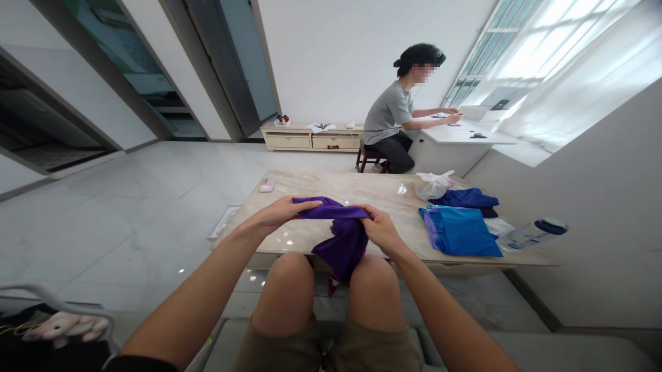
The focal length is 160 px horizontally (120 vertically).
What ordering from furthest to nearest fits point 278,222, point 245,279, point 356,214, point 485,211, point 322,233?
point 245,279 > point 485,211 > point 322,233 > point 356,214 > point 278,222

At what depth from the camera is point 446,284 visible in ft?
3.090

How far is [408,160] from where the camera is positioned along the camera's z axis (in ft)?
4.243

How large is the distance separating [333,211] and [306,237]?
406 millimetres

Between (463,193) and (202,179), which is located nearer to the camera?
(463,193)

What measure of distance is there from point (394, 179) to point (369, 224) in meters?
0.804

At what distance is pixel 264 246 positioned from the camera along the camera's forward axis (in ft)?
8.914

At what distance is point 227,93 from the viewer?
2.335 metres

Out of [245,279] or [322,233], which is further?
[245,279]

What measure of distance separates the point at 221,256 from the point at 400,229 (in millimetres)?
684

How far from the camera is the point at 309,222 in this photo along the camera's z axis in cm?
73.4

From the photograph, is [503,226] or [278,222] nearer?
[278,222]

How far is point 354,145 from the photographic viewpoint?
220.8 cm

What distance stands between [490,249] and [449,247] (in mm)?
162

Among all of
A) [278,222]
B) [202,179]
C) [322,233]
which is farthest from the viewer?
[202,179]

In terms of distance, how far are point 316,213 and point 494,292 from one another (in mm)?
1287

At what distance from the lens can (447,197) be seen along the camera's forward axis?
2.812ft

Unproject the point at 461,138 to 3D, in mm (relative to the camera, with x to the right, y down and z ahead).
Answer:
(871, -417, 1050)

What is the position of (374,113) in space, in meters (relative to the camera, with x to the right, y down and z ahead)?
(0.356, -0.751, 1.239)

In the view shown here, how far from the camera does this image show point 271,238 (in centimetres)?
280.1

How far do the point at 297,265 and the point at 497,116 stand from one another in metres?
2.652

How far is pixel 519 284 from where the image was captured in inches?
35.62

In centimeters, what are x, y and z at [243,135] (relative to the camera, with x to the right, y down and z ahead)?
(-153.1, -123.6, 290.1)
